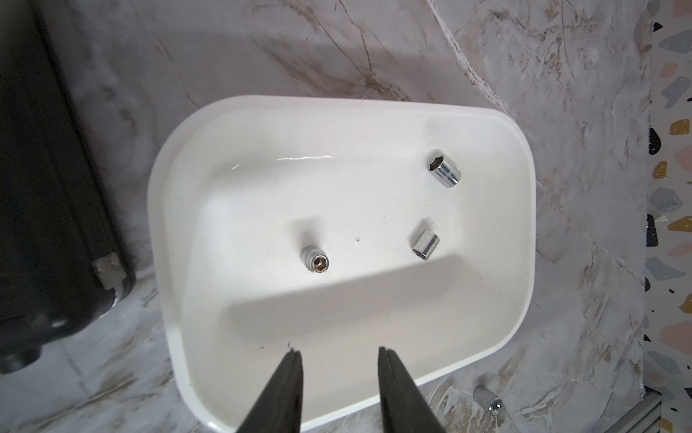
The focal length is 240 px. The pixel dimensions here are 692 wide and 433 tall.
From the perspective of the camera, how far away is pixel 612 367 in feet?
1.248

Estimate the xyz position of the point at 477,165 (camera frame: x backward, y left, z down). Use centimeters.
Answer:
(-20.9, -11.6, -4.8)

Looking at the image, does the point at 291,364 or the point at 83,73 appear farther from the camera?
the point at 83,73

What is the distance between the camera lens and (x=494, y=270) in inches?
8.37

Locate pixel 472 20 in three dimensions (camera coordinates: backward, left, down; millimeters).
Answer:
(-231, -124, -182)

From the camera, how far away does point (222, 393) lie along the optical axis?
13.0 cm

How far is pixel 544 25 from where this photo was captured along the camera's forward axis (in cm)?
26.5

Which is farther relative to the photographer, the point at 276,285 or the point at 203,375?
the point at 276,285

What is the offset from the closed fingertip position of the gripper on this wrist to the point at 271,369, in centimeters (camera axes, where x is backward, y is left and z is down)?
(-7.2, 4.9, 4.2)

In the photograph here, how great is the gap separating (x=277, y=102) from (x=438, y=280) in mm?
203

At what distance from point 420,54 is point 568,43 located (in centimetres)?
21.2

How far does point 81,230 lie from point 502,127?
0.250 meters

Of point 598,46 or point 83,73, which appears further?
point 598,46

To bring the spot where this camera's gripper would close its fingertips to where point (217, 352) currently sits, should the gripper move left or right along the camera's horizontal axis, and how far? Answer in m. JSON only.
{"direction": "left", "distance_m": 0.078}

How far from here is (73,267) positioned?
10.5cm

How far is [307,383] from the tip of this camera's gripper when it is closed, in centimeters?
7.8

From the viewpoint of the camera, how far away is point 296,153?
178 millimetres

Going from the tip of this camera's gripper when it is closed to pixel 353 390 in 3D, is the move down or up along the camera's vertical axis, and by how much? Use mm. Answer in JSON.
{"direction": "down", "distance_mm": 45}

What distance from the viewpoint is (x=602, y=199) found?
1.090 feet

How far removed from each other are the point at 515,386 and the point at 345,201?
1.021 ft

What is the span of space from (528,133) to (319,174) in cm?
24.8

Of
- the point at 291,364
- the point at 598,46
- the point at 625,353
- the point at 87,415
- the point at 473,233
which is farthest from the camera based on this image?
the point at 625,353

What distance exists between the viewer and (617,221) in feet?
1.150

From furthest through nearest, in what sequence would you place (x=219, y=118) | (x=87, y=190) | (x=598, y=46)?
(x=598, y=46)
(x=87, y=190)
(x=219, y=118)

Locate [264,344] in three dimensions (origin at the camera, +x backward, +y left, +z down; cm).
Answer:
(-18.1, 5.8, 8.3)

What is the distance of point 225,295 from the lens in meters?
0.170

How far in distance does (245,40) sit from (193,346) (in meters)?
0.181
